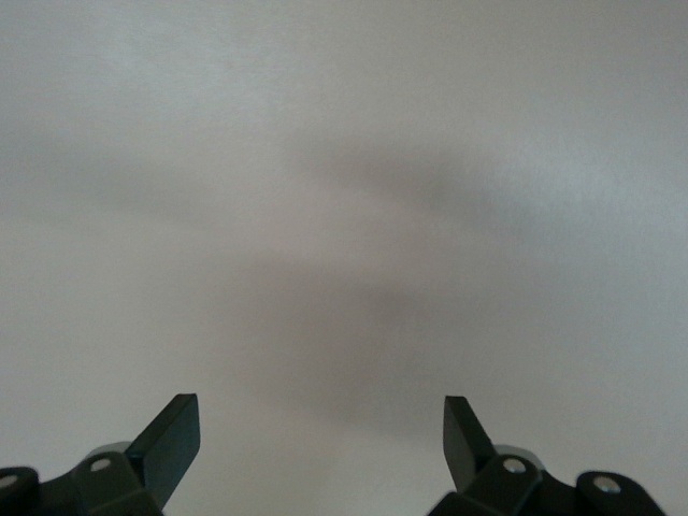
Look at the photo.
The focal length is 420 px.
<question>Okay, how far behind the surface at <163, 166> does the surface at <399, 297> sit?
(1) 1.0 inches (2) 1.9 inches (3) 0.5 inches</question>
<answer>2</answer>
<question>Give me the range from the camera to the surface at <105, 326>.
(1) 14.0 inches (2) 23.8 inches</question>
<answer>1</answer>
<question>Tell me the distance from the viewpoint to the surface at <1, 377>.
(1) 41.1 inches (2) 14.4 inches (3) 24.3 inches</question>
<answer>2</answer>
